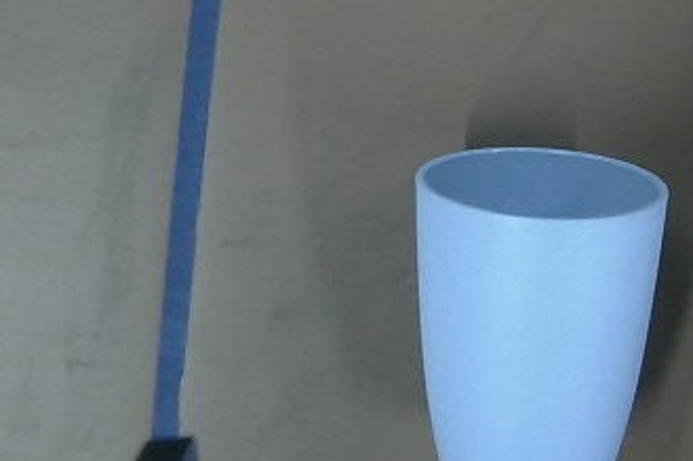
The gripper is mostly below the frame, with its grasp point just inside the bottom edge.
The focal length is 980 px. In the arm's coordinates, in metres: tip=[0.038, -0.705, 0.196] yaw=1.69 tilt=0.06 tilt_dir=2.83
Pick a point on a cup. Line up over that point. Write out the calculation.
Cup: pixel (536, 238)
Where the gripper would land: (451, 278)
Gap right in the picture ≈ 0.023 m
Gap up in the picture ≈ 0.014 m
Picture right, in the arm's axes = (cos(yaw), sin(yaw)) = (cos(1.69), sin(1.69)) = (-0.119, 0.993)
Picture up, in the arm's axes = (-sin(yaw), cos(yaw)) = (-0.993, -0.119)
Move = gap right · picture right + gap up · picture up = 0.023 · (-0.119, 0.993) + 0.014 · (-0.993, -0.119) = (-0.017, 0.021) m
Goal = tip + move = (0.038, -0.705) + (-0.017, 0.021) = (0.021, -0.684) m
Length of the move = √((-0.017)² + 0.021²) = 0.027 m
Lined up already (within 0.02 m)? 0.027 ≥ 0.02, so no
